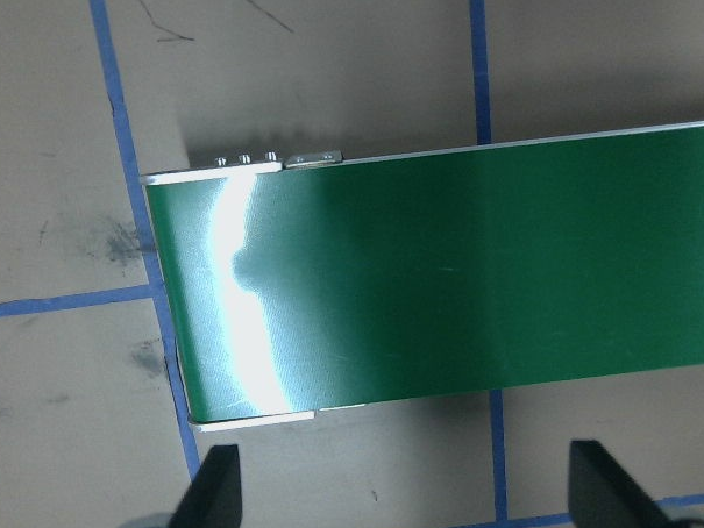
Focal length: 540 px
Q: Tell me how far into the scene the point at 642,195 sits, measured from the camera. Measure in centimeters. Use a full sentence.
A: The range from the camera to the point at 642,195 is 32.2 centimeters.
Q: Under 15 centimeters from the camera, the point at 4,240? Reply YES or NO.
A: NO
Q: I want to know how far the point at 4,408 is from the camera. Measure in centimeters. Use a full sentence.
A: From where the picture was taken, the point at 4,408 is about 41.2 centimeters away.
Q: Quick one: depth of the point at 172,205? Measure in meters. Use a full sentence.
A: The distance from the camera to the point at 172,205 is 0.311 meters.
